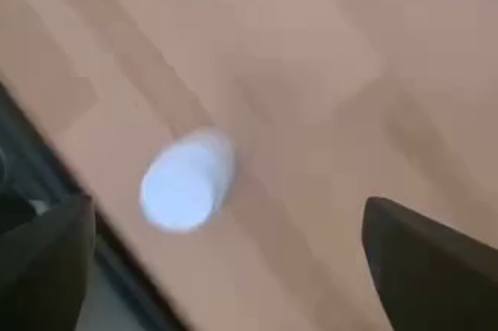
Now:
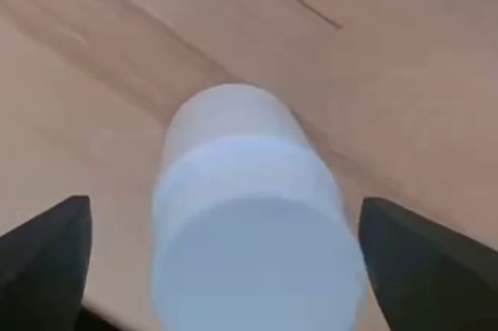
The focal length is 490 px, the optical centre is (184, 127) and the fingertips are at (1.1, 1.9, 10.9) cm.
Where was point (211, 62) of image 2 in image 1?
[208, 117]
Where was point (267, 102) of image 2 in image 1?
[222, 139]
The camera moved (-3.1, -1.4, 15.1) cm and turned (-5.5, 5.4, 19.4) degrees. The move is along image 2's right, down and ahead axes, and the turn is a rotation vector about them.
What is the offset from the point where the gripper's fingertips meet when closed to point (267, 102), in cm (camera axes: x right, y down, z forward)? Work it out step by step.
In image 1: (222, 139)
Lens distortion: small
Corrected for the turn = (222, 139) rotated by (5.5, -5.4, -19.4) degrees = (171, 87)
Parallax in x = 171 - 267 = -96 px
Pixels from centre = 171 - 184 = -13 px
Depth = (focal length · move right - pixels from centre · move ahead) / parallax = (490 · (-3.1) - (-13) · 15.1) / (-96) = (-1519 - (-196.3)) / (-96) = -1322.7 / (-96) = 13.8 cm
Right of the camera = (x - centre x) · depth / focal length = (267 - 184) · 13.8 / 490 = 2.3 cm
Down from the camera = (y - centre y) · depth / focal length = (102 - 127) · 13.8 / 490 = -0.7 cm
Offset = (right, down, depth) - fingertips = (2.3, -0.7, 13.8) - (1.1, 1.9, 10.9) = (1.2, -2.6, 2.9) cm
Between the fingers? no
